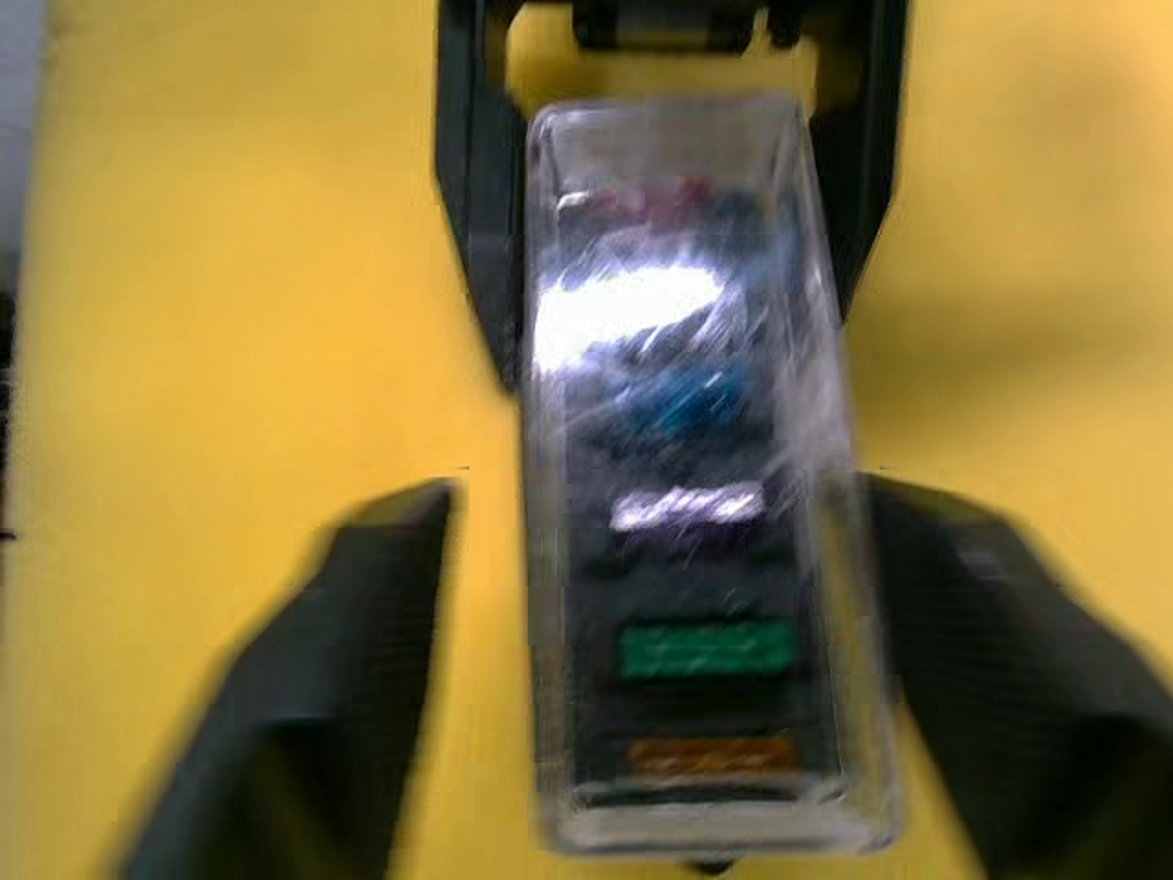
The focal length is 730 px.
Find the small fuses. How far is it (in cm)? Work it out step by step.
Pixel: (706, 646)
Edges: (527, 486), (853, 472)
Size in pixels = √((853 - 527)² + (486 - 472)²) = 326 px
True size ≈ 4.4 cm
Distance = focal length · true size / size in pixels = 730 · 4.4 / 326 = 9.9 cm
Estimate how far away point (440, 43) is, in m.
0.125
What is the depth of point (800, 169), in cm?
10.7
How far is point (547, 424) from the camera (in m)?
0.105
